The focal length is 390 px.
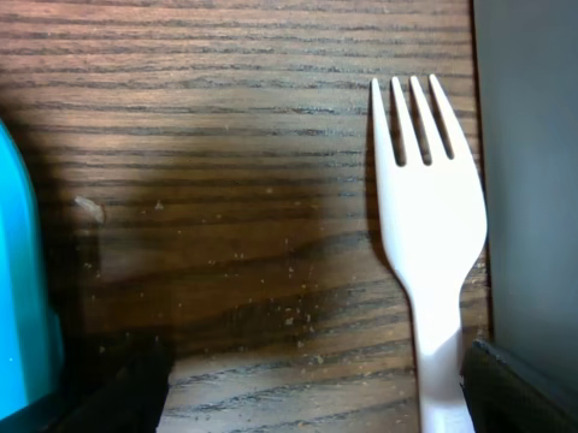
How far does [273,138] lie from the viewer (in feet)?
0.319

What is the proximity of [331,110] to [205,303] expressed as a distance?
58 millimetres

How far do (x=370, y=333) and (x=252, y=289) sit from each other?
0.033m

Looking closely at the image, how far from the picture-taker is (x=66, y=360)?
0.098m

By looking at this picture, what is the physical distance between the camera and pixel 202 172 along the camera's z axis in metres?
0.097

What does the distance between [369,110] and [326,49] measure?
1.8cm

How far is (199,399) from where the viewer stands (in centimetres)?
10.0

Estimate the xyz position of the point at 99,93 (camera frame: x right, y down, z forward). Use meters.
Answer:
(-0.045, -0.029, 0.095)

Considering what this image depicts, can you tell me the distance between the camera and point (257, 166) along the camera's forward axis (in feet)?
0.320

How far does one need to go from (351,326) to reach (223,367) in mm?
34

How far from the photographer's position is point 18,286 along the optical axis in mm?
89

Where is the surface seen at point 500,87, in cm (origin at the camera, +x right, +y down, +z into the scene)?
(5.3, -3.2, 9.3)

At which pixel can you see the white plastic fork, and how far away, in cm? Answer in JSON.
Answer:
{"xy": [429, 229], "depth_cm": 9.8}

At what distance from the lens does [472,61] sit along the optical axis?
0.324ft

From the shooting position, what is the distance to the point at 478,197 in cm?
9.8
